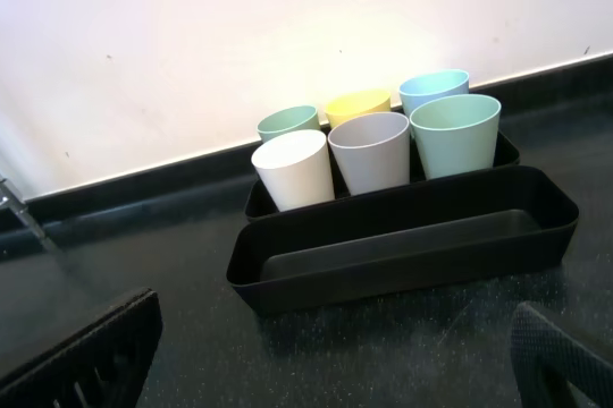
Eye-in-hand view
1. Compared with panning right, does panning the camera left carry more or less chance of the teal cup at [465, 143] blocking the middle of the view?
less
2. Looking through the wrist camera, on which side of the gripper would you find the teal cup at [465, 143]: right or left?
right
3. If the gripper shifted slightly right, as seen from its camera, would its distance to the yellow cup at [377, 96] become larger or smaller?
smaller
